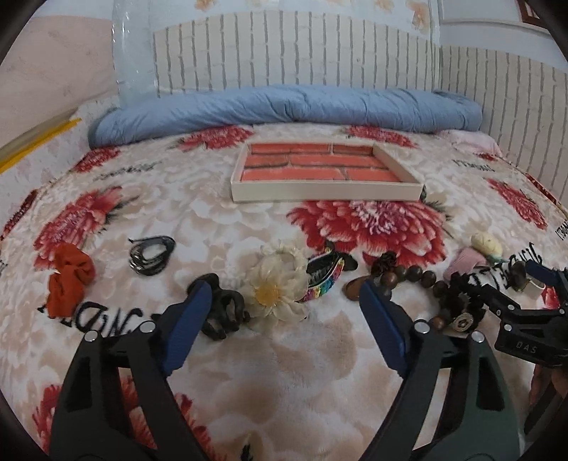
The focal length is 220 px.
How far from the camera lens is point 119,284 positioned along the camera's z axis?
198 millimetres

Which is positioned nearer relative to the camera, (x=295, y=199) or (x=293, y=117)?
(x=295, y=199)

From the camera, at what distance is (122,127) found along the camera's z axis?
68.1cm

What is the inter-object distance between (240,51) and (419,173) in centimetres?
108.3

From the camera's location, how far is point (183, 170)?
440 millimetres

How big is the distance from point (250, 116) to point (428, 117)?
2.559 feet

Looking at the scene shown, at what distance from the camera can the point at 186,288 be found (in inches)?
8.09

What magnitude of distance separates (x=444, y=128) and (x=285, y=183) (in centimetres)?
96.3

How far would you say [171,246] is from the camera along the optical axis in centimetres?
23.8

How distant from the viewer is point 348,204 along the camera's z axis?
33.0 cm

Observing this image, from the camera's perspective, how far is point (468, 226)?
0.288 m

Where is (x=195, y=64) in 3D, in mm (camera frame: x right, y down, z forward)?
(-487, -891, 894)

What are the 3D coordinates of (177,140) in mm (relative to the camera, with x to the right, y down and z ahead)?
(-377, -301, 672)

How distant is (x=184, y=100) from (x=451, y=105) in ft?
4.021

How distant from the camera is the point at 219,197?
34.0cm

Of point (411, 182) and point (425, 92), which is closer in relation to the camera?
point (411, 182)

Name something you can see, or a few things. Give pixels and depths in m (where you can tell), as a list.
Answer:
- orange scrunchie [69,280]
- bed [284,383]: 0.135 m
- black hair ties [151,255]
- rainbow bracelet [325,275]
- white flower clip [275,285]: 0.178 m
- tray [325,193]: 0.329 m

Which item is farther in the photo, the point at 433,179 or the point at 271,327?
the point at 433,179
